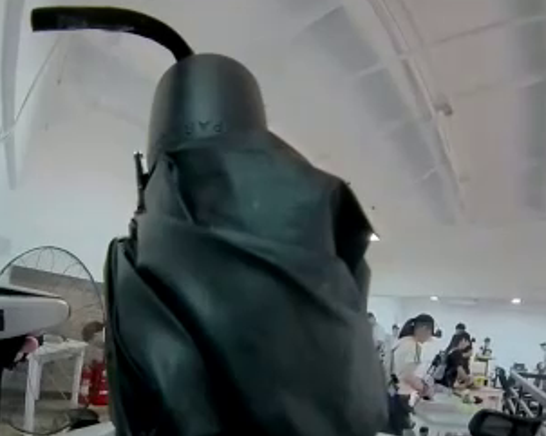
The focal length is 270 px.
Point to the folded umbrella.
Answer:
(228,304)

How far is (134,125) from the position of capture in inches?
107.77

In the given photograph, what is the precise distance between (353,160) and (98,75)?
9.421 feet

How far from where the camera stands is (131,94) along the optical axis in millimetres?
2372

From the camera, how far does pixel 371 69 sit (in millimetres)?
1801

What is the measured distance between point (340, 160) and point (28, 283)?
371.1cm

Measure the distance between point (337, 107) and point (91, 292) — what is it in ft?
10.161

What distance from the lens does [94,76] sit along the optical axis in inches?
83.09

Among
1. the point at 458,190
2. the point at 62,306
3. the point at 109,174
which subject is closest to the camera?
the point at 62,306

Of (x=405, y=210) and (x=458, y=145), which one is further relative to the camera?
(x=405, y=210)

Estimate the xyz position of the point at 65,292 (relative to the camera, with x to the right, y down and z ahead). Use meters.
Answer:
(-2.038, 0.653, 2.165)

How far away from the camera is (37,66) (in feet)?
4.073

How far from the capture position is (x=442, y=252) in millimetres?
4470

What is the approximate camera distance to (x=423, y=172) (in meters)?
3.440

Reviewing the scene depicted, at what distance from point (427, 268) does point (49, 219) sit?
5495 mm

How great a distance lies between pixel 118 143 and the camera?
2.771 meters

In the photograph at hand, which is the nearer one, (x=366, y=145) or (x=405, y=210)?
(x=366, y=145)

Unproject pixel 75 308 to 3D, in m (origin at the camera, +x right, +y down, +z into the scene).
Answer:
(-1.977, 0.833, 2.194)
